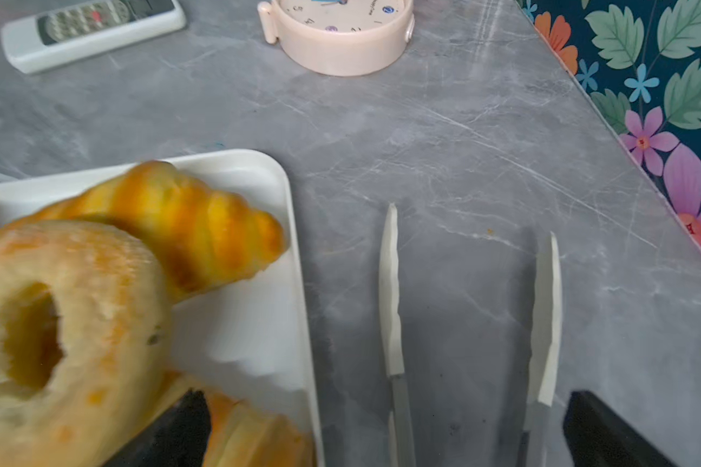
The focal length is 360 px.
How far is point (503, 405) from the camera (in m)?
0.19
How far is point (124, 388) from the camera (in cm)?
12.7
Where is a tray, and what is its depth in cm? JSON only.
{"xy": [246, 327], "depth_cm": 19.8}
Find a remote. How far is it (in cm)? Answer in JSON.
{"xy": [94, 26], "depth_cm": 30.4}
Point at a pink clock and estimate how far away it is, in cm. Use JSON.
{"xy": [342, 10], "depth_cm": 31.5}
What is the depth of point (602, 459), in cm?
7.7
